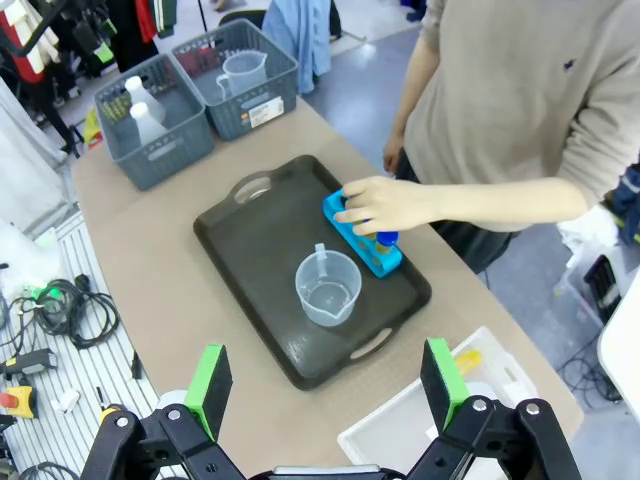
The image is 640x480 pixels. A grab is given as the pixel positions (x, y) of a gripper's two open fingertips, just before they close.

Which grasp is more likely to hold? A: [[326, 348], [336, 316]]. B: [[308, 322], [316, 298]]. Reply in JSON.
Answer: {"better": "B", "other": "blocked"}

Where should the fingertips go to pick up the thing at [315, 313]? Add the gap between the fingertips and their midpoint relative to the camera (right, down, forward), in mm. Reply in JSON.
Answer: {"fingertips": [[303, 322], [326, 302]], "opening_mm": 46, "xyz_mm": [-9, 97, 540]}

